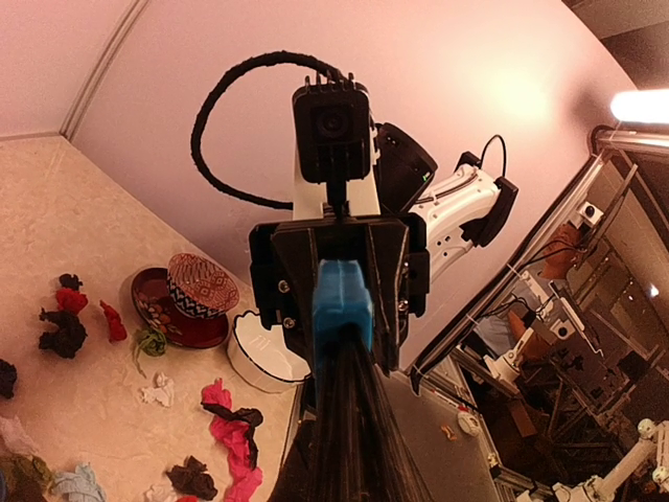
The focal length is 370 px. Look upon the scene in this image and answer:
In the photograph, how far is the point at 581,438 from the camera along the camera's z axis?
243.9 centimetres

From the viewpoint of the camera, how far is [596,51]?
609 mm

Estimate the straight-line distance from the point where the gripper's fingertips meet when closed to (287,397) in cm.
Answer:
46.3

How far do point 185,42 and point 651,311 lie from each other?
4.441m

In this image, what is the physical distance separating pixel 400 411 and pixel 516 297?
36.1 centimetres

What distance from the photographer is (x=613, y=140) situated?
636 mm

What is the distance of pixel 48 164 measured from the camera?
53.6 centimetres

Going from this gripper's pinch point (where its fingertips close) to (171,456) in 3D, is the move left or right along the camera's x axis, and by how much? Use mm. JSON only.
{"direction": "left", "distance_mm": 169}

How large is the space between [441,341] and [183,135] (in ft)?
2.419

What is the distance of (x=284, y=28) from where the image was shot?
0.638 m

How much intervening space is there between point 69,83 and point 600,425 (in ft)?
11.758

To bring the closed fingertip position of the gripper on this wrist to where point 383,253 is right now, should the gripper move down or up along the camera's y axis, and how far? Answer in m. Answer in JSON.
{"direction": "up", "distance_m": 0.050}

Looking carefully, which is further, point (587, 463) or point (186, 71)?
point (587, 463)

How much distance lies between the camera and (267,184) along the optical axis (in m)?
0.735

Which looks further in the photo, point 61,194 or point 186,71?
point 186,71

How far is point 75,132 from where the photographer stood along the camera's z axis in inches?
28.11

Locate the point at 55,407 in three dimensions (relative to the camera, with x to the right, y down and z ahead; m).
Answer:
(-0.266, 0.148, 0.259)

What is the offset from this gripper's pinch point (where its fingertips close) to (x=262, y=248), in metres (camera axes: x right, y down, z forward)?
(-0.042, -0.053, 0.110)

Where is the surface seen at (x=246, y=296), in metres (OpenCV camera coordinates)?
(-0.170, 0.085, 0.687)

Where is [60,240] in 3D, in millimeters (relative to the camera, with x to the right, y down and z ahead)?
(-401, -17, 435)

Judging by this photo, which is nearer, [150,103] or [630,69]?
[150,103]

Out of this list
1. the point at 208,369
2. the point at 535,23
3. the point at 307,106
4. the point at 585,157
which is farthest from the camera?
the point at 585,157

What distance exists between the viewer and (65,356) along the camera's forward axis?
304 mm

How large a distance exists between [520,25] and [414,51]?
251mm

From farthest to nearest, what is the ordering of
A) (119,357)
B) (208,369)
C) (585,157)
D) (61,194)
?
(585,157), (61,194), (208,369), (119,357)

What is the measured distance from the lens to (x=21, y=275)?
1.103 feet

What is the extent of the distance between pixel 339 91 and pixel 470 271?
0.701m
